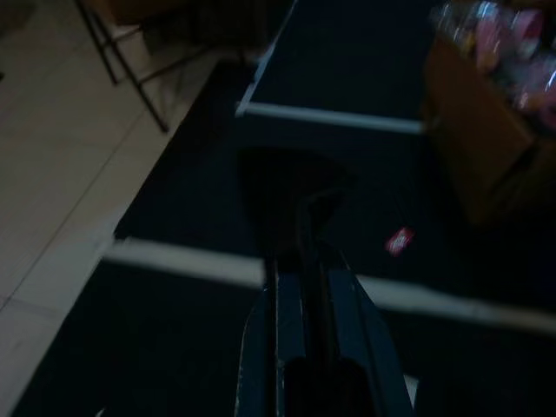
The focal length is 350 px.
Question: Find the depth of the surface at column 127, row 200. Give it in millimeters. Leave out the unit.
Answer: 1097

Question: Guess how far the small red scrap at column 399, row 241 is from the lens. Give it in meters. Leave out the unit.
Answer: 0.90

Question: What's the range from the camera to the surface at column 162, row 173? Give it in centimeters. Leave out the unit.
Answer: 114

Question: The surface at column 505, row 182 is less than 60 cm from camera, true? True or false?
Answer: False

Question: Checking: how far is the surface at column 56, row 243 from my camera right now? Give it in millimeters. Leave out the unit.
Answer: 1032

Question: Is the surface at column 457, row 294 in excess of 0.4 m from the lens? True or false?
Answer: True

